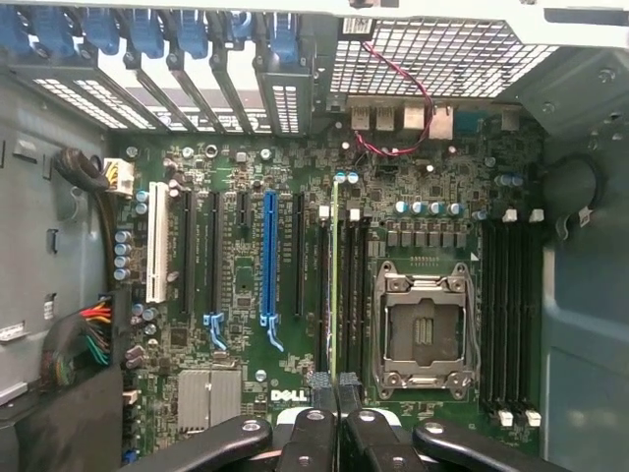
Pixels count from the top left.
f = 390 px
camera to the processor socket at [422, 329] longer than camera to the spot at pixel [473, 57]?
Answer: yes
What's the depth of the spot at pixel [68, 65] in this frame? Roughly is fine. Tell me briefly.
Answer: 0.18 m.
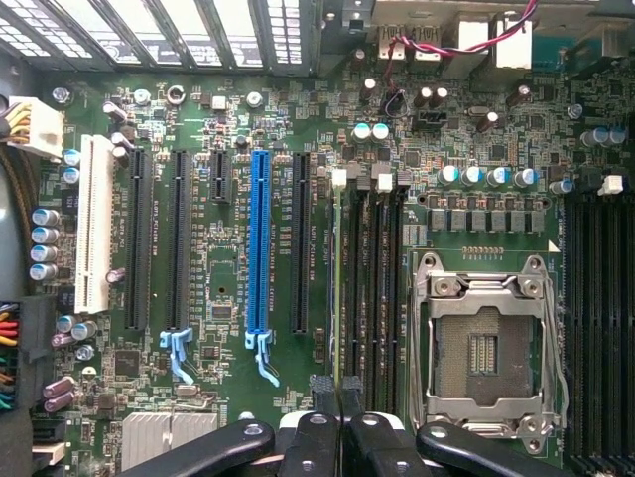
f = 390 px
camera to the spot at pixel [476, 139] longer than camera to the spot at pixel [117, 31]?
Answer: yes
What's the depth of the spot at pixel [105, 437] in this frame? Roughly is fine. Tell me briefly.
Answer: 0.20 m.
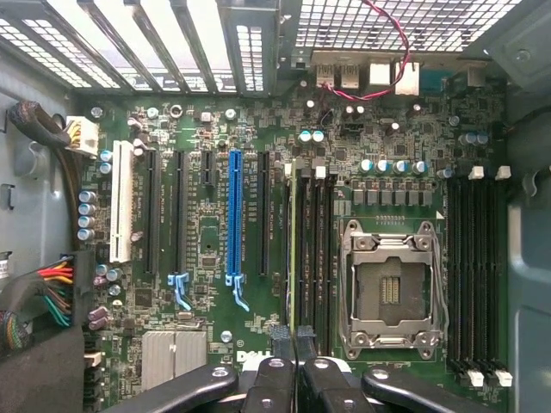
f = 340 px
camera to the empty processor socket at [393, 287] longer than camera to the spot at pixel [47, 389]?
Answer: yes
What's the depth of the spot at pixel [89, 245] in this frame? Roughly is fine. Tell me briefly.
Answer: 0.25 m.
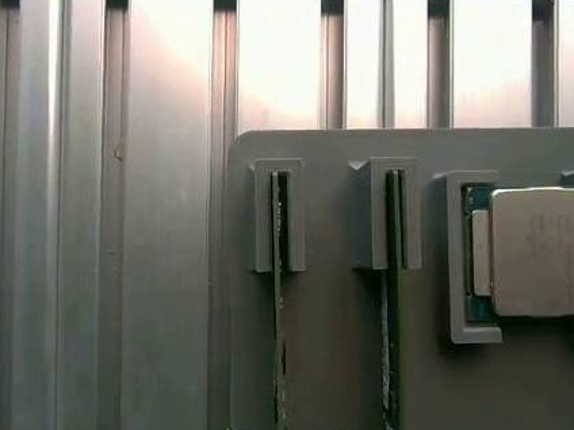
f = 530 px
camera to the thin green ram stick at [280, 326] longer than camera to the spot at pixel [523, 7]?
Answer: no
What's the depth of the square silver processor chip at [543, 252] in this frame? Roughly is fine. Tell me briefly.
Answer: 0.18 m.
